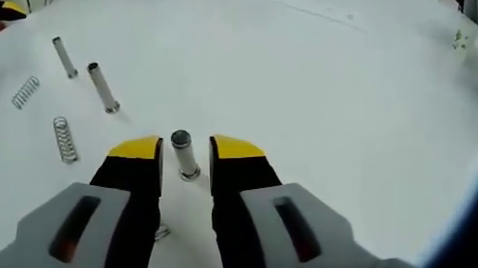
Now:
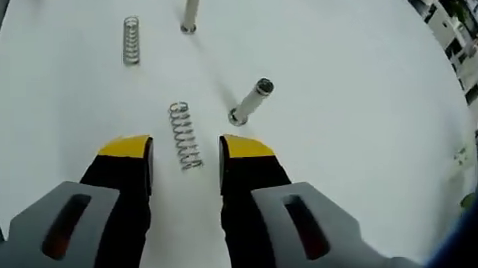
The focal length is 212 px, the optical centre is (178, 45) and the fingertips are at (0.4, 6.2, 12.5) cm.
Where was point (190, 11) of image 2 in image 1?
[102, 91]
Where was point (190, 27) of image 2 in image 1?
[113, 106]
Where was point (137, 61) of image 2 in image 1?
[76, 157]
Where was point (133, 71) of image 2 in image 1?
[75, 167]
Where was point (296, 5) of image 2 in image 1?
[214, 32]
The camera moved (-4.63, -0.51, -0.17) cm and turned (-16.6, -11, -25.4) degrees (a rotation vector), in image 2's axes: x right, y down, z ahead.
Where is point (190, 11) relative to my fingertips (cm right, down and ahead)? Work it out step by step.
In image 1: (102, 91)
Lens distortion: too large to triangulate
Depth ≈ 20.1 cm
Right of the camera = (x - centre x) · depth / focal length = (190 - 178) · 20.1 / 212 = 1.1 cm
Down from the camera = (y - centre y) · depth / focal length = (11 - 45) · 20.1 / 212 = -3.2 cm
From the fingertips = (right, down, depth) - fingertips = (1.1, -3.2, 20.1) - (0.4, 6.2, 12.5) = (0.7, -9.4, 7.6) cm
Between the fingers? no
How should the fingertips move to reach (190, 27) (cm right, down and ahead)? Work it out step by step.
In image 1: (113, 106)
Lens distortion: too large to triangulate
Depth ≈ 21.7 cm
Right of the camera = (x - centre x) · depth / focal length = (190 - 178) · 21.7 / 212 = 1.2 cm
Down from the camera = (y - centre y) · depth / focal length = (27 - 45) · 21.7 / 212 = -1.8 cm
From the fingertips = (right, down, depth) - fingertips = (1.2, -1.8, 21.7) - (0.4, 6.2, 12.5) = (0.8, -8.0, 9.2) cm
Between the fingers? no
